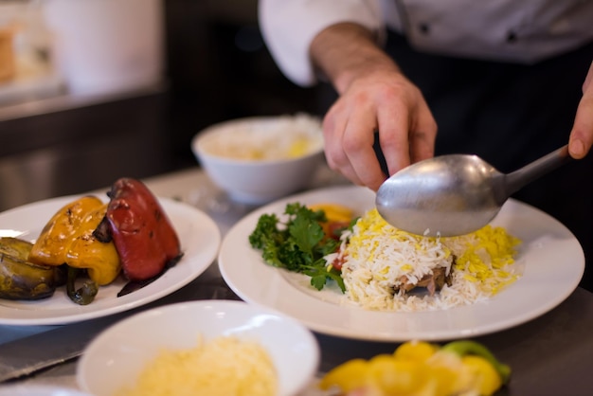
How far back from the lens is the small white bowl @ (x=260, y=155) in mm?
1116 mm
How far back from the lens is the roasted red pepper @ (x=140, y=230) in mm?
849 mm
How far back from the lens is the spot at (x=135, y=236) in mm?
845 mm
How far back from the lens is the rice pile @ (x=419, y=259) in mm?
824 mm
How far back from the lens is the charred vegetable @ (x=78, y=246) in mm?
829 mm
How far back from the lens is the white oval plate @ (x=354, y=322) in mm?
763 mm
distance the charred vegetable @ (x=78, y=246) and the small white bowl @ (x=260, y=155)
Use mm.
332 mm
